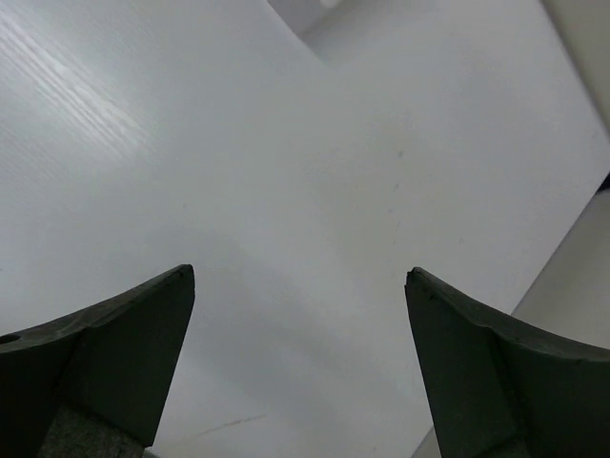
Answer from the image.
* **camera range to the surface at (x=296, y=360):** 404 mm
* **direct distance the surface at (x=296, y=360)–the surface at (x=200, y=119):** 265 mm
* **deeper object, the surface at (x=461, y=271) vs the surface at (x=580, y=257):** the surface at (x=580, y=257)
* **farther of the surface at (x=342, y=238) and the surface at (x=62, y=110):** the surface at (x=342, y=238)
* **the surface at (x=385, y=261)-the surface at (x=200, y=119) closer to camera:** the surface at (x=200, y=119)
